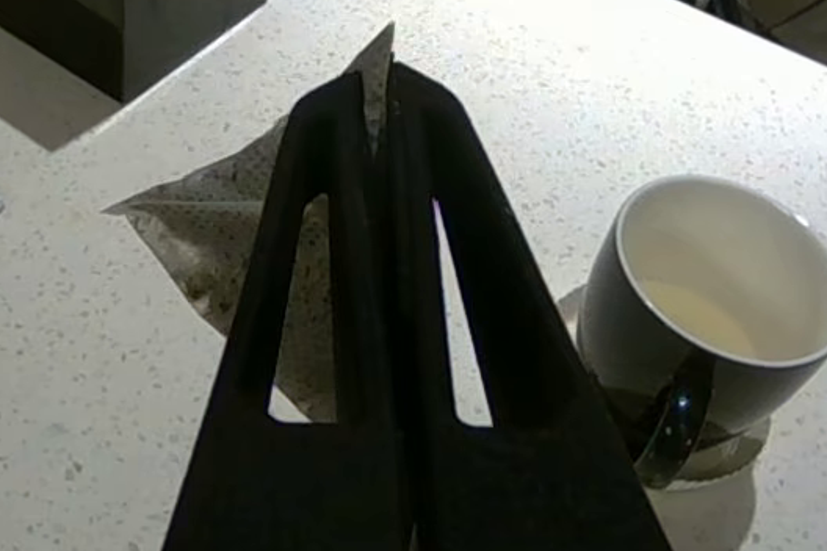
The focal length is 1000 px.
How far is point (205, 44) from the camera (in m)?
0.573
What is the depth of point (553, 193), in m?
0.530
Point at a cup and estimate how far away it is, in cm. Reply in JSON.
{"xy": [716, 306], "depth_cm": 40.8}
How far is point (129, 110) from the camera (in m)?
0.545
